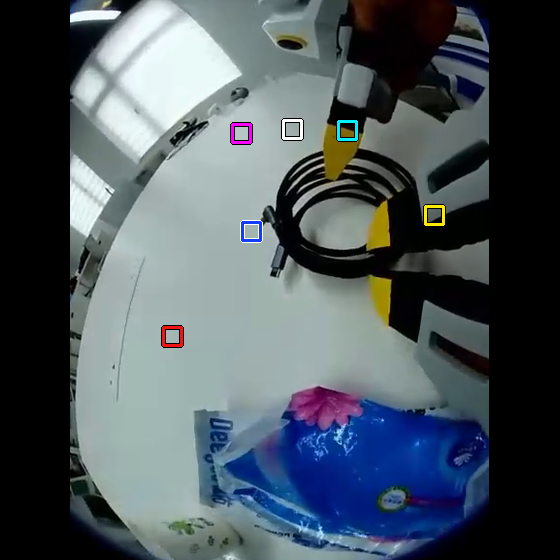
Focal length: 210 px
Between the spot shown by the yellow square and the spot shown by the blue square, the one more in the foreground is the spot shown by the yellow square.
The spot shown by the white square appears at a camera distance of 29.8 cm.
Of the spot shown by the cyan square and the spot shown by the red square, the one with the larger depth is the spot shown by the red square.
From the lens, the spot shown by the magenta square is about 43.6 cm away.
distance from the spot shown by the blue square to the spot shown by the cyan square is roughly 14.1 cm
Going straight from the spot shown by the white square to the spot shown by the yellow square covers 35.6 cm.
